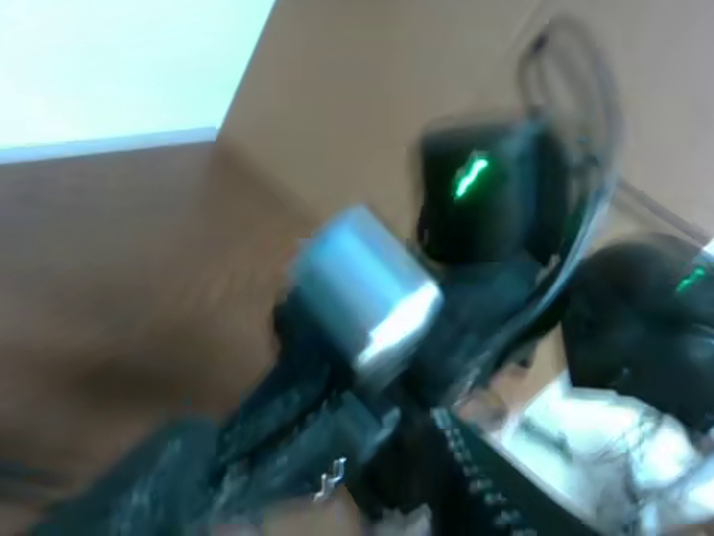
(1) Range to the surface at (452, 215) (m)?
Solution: 0.212 meters
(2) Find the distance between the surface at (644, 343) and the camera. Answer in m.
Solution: 0.215 meters
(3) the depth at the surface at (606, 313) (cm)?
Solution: 22.5 centimeters
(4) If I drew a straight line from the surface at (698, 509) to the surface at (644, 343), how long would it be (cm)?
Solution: 274.2 centimeters
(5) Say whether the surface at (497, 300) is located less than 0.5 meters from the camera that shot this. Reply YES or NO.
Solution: YES
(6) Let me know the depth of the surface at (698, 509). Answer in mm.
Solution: 2311 millimeters
